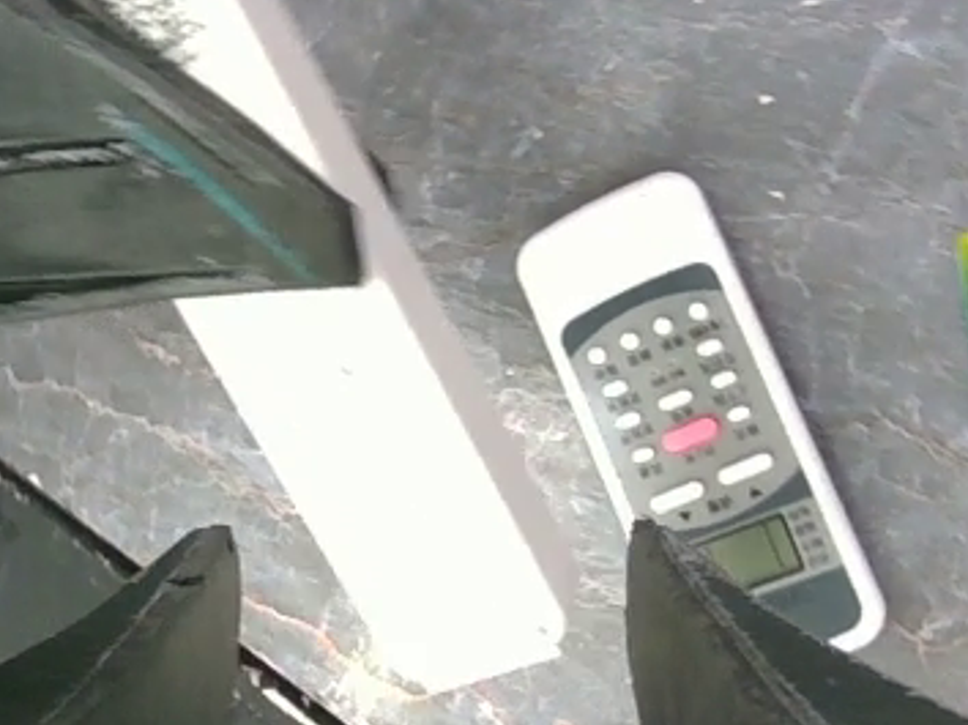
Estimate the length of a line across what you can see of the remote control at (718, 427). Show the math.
True size ~ 5.2 cm
Edge pixels: (605, 478), (790, 396)
Apparent size = sqrt((790 - 605)**2 + (478 - 396)**2) = 202 px
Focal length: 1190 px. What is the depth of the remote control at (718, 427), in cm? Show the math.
Depth = focal length * true size / apparent size = 1190 * 5.2 / 202 = 30.6 cm
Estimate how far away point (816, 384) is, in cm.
31.3
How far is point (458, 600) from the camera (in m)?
0.209
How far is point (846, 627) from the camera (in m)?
0.294
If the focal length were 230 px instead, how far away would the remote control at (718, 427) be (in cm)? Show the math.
Depth = focal length * true size / apparent size = 230 * 5.2 / 202 = 5.9 cm
